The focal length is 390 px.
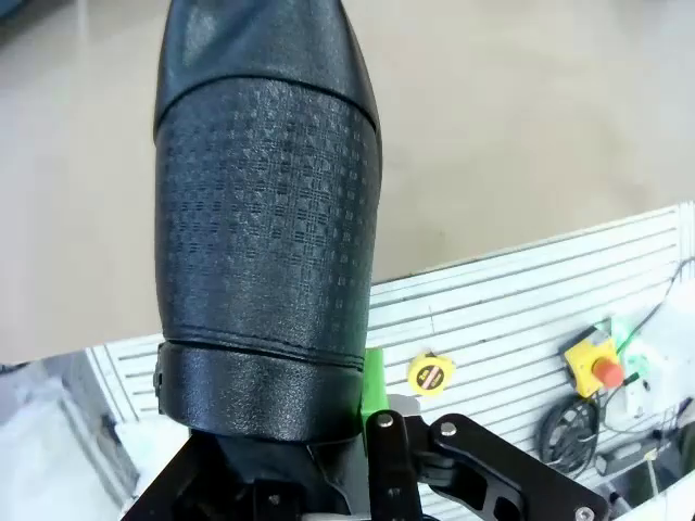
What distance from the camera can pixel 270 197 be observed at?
9.2 cm

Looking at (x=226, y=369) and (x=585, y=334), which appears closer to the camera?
(x=226, y=369)

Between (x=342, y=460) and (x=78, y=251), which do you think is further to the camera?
(x=78, y=251)

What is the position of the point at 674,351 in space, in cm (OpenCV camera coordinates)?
(50.8, 13.1, 45.1)

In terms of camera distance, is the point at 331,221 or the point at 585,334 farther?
the point at 585,334

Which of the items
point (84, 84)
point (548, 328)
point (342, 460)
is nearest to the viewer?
point (342, 460)

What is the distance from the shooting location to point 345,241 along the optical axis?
0.102m

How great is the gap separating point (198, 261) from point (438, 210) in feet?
0.962

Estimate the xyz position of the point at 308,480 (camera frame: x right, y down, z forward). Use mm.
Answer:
(-10, 56, 92)

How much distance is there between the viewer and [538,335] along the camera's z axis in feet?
1.780

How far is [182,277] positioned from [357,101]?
0.213 ft

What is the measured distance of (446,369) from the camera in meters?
0.522

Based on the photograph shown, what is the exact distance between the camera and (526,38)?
31.5 centimetres

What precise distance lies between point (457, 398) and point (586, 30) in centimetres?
52.3

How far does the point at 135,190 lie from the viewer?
0.335 metres

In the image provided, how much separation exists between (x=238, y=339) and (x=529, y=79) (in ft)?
1.211

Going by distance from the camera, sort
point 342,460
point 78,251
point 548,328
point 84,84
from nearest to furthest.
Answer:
point 342,460 < point 84,84 < point 78,251 < point 548,328

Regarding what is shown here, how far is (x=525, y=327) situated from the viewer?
0.538 meters

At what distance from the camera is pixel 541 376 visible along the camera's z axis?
559 millimetres

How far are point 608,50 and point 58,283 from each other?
0.653m

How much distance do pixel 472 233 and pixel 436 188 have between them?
0.057 metres

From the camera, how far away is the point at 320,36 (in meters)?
0.093

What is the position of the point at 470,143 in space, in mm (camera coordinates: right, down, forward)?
(114, -113, 340)
